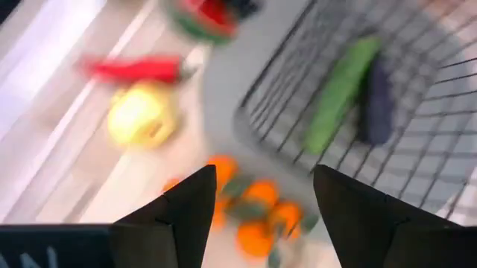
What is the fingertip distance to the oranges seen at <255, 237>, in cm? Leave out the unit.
17.5
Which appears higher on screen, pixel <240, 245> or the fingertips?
the fingertips
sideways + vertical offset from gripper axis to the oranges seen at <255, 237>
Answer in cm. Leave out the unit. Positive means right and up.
0.5, -13.6
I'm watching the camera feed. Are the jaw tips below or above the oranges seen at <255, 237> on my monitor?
above
